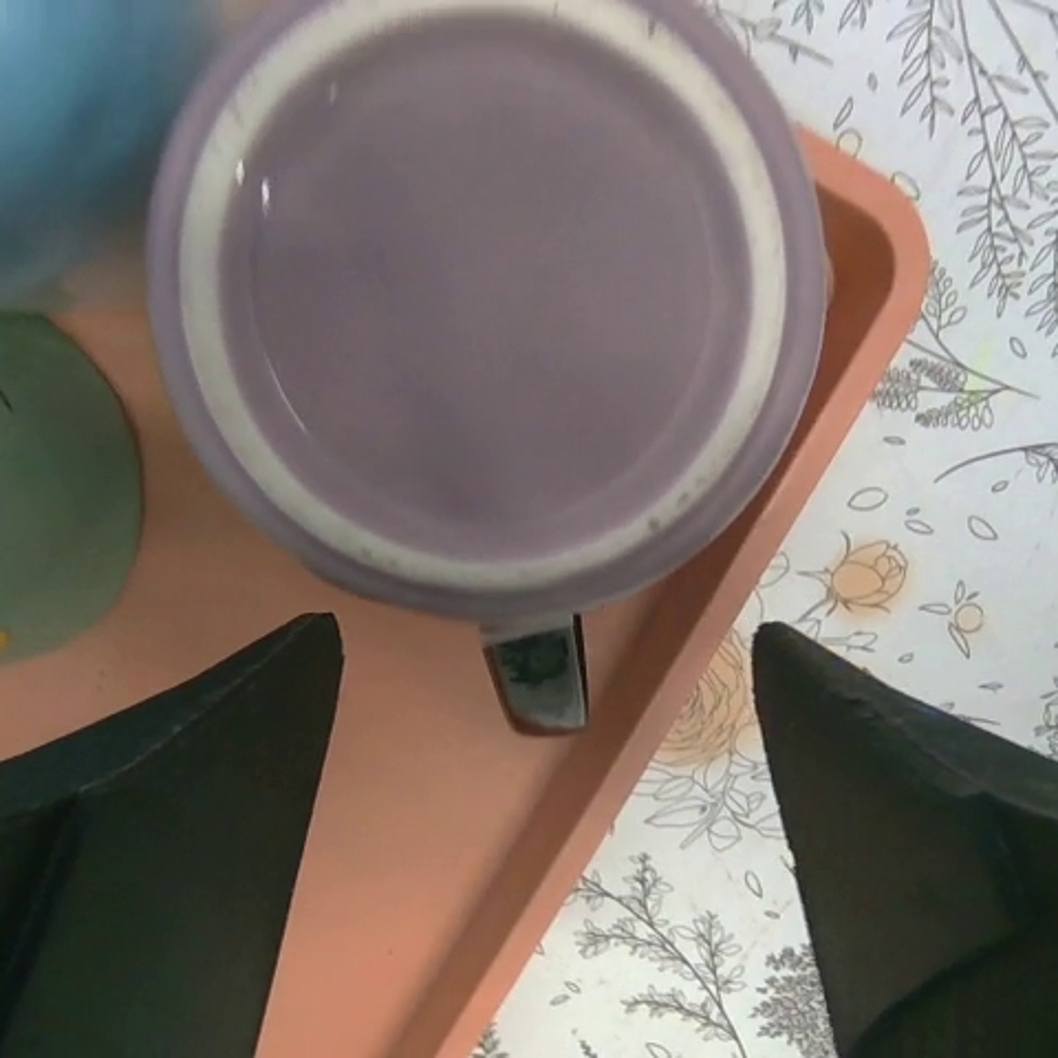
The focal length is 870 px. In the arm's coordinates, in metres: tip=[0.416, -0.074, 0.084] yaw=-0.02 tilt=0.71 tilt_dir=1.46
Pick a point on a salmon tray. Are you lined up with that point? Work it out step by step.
Salmon tray: pixel (415, 882)
Where the gripper would land if lowered vertically: (543, 641)
Gap right in the image: about -0.028 m
Gap up in the image: about -0.079 m
Image right, in the arm's axes = (cos(yaw), sin(yaw)) = (cos(-0.02), sin(-0.02)) = (1.000, -0.020)
Image up, in the arm's axes = (-sin(yaw), cos(yaw)) = (0.020, 1.000)
Move = gap right * image right + gap up * image up = -0.028 * (1.000, -0.020) + (-0.079) * (0.020, 1.000) = (-0.030, -0.078) m
Target = tip + move = (0.416, -0.074) + (-0.030, -0.078) = (0.386, -0.152) m
Length of the move = sqrt((-0.030)^2 + (-0.078)^2) = 0.084 m
Lined up (within 0.02 m)? 0.084 >= 0.02, so no
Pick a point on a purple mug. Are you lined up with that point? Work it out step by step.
Purple mug: pixel (492, 287)
Where the gripper would land if lowered vertically: (543, 641)
Gap right in the image: about -0.009 m
Gap up in the image: about 0.055 m
Image right, in the arm's axes = (cos(yaw), sin(yaw)) = (cos(-0.02), sin(-0.02)) = (1.000, -0.020)
Image up, in the arm's axes = (-sin(yaw), cos(yaw)) = (0.020, 1.000)
Move = gap right * image right + gap up * image up = -0.009 * (1.000, -0.020) + 0.055 * (0.020, 1.000) = (-0.008, 0.055) m
Target = tip + move = (0.416, -0.074) + (-0.008, 0.055) = (0.408, -0.019) m
Length of the move = sqrt((-0.008)^2 + 0.055^2) = 0.056 m
Lined up (within 0.02 m)? 0.056 >= 0.02, so no
